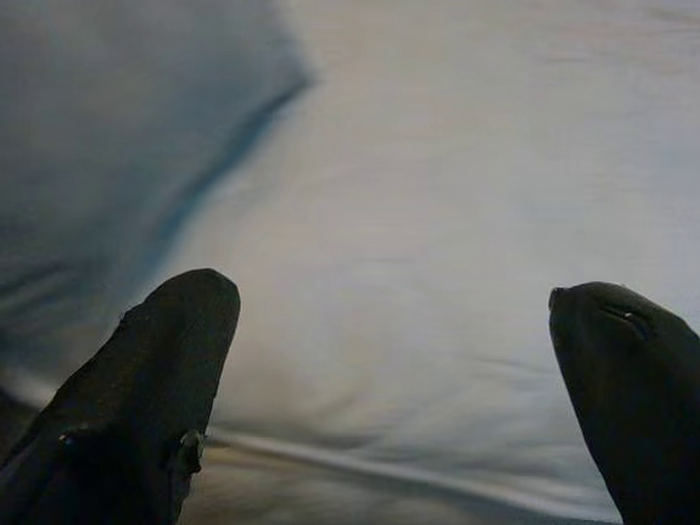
Determine the additional camera distance of point (393, 172) over point (469, 379). Give it in millimetres.

about 122 millimetres

Say the depth of point (188, 171). Give it in millimetres.

about 390 millimetres

depth check: point (546, 266) beyond point (406, 178)? Answer yes or no.

no

Determine whether point (78, 422) or point (370, 469) is closer to the camera.

point (78, 422)

dist point (188, 171) to point (78, 422) (millimetres)?

about 356 millimetres

